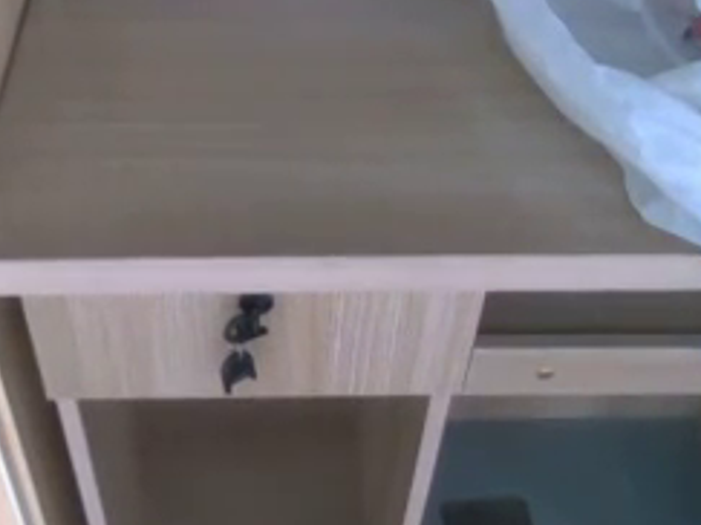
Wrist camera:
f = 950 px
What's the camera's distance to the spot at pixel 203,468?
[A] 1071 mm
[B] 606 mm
A
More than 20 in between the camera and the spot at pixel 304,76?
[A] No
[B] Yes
B
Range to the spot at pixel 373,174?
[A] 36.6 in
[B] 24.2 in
B
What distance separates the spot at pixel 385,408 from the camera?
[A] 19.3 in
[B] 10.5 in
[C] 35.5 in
C
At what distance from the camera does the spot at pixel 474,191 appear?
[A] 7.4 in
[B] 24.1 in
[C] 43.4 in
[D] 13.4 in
B
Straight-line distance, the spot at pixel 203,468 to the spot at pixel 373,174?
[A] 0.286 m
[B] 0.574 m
B
